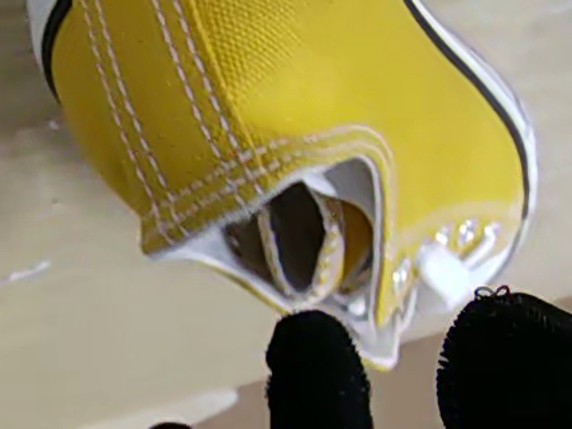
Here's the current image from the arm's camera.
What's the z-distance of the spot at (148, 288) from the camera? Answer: About 29.7 centimeters.
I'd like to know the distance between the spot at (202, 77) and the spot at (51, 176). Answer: About 11.6 centimeters.
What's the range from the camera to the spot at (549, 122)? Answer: About 29.0 centimeters.
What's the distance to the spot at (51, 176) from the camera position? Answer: About 21.0 centimeters.
